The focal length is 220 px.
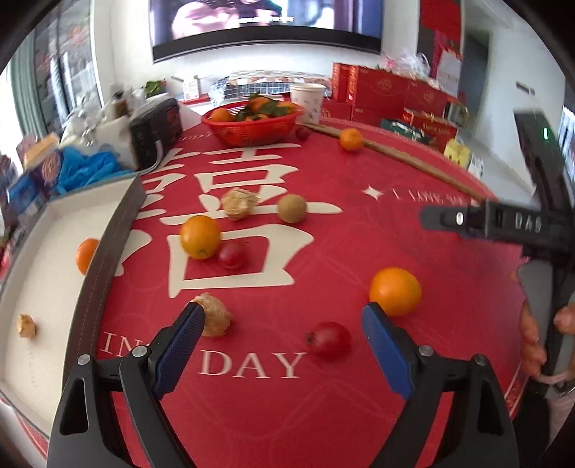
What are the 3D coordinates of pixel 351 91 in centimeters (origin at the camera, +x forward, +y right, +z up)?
(112.8, 45.4, 100.2)

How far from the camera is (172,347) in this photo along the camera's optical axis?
0.236 feet

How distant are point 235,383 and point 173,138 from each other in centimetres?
40.0

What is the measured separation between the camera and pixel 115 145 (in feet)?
0.790

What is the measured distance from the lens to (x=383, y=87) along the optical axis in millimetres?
1032

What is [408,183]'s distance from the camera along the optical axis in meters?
0.259

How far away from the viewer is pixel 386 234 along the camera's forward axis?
0.193 m

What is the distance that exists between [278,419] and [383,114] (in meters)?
1.600

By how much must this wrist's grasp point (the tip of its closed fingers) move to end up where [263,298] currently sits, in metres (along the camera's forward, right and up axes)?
(0.021, -0.012, -0.002)

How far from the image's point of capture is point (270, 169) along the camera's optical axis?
26.9 cm

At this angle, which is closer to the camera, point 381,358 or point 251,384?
point 381,358

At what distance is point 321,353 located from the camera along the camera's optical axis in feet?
0.376

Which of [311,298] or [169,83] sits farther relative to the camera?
[169,83]

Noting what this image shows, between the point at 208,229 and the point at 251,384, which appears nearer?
the point at 251,384

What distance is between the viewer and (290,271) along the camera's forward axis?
167 millimetres

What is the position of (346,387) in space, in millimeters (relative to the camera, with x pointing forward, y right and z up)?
(110, 39, -85)

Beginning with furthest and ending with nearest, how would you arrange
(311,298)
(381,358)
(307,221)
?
(307,221) > (311,298) > (381,358)

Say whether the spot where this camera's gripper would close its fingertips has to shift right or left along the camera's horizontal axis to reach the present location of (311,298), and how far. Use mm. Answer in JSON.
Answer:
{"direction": "right", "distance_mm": 21}

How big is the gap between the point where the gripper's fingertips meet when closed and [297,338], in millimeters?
27

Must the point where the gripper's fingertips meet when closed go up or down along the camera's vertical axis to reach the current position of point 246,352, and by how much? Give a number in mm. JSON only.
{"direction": "down", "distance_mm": 32}

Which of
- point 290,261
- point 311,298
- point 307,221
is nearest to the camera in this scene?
point 311,298

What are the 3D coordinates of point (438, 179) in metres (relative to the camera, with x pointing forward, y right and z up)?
(0.276, 0.250, 0.106)

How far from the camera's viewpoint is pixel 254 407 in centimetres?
10.3

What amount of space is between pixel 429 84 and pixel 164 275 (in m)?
1.832

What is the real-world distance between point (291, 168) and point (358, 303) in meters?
0.192

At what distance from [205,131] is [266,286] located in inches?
15.00

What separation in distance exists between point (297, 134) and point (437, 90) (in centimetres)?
158.1
